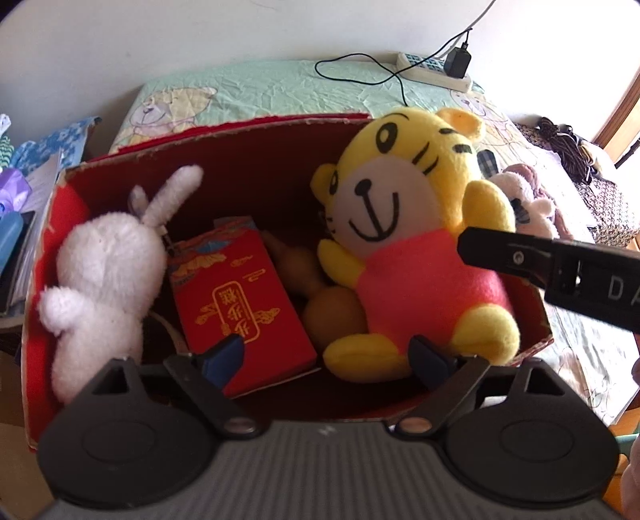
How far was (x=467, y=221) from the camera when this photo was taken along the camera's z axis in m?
0.141

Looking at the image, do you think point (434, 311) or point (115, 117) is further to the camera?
point (115, 117)

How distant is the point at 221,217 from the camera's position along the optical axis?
241 millimetres

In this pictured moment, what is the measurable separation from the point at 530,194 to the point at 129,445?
0.390m

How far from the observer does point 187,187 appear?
0.170 meters

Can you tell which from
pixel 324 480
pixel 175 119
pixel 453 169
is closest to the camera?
pixel 324 480

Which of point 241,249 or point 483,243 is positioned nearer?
point 483,243

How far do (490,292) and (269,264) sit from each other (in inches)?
6.15

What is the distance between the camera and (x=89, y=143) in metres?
0.499

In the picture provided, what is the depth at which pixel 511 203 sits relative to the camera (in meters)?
0.280

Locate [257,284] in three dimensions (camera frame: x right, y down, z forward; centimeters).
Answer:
(-5.4, 1.4, 21.4)

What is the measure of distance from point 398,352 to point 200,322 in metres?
0.136

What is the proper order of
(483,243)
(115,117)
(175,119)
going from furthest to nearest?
(115,117) > (175,119) > (483,243)

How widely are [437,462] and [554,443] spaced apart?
29 mm

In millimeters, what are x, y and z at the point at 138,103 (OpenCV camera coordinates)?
(-353, -297, 401)

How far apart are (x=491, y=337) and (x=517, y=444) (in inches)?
3.63

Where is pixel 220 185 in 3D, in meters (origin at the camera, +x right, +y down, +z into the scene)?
(-0.085, -0.062, 0.214)

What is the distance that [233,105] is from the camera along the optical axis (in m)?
0.408

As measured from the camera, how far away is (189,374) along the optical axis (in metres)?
0.080

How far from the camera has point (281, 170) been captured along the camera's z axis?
0.724ft

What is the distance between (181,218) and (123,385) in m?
0.182

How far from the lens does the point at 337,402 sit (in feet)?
0.675

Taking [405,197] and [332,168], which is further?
[332,168]
